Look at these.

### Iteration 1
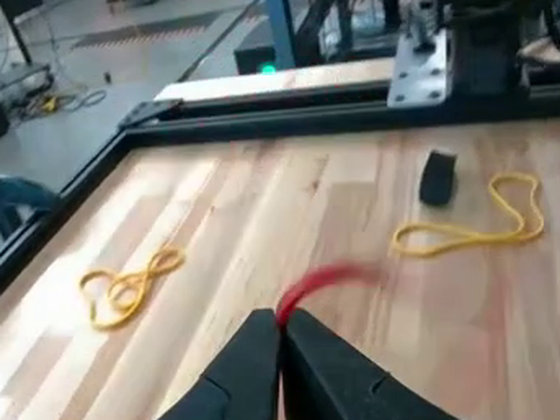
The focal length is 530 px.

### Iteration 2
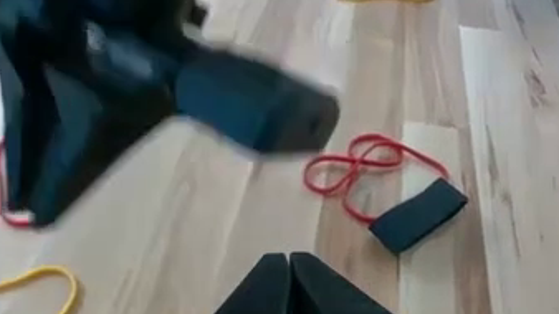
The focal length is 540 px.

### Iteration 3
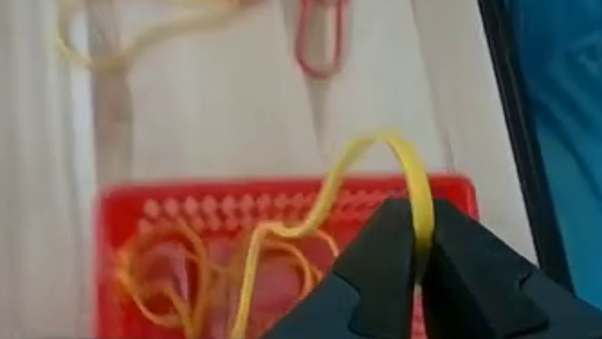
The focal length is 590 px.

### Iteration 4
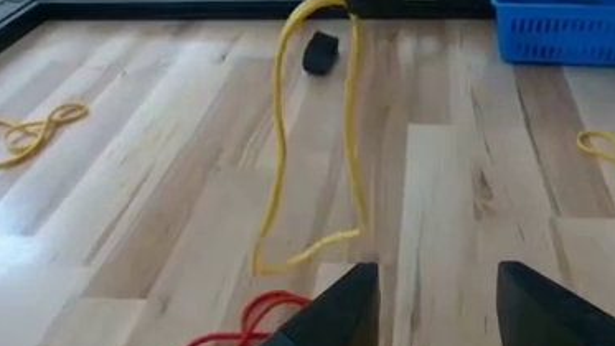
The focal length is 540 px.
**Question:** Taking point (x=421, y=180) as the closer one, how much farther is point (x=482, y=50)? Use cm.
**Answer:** approximately 13.9 cm

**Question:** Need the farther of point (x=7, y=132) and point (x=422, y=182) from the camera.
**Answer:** point (x=7, y=132)

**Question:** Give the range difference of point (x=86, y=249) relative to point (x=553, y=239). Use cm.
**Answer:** approximately 4.7 cm

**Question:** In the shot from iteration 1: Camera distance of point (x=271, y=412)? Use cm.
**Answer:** approximately 6.3 cm

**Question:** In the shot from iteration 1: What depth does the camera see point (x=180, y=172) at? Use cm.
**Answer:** approximately 51.9 cm

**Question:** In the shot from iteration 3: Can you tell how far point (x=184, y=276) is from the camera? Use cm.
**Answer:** approximately 24.8 cm

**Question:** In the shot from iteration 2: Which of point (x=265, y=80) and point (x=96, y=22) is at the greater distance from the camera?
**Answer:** point (x=96, y=22)

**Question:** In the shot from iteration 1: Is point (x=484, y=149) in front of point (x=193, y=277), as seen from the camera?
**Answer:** no

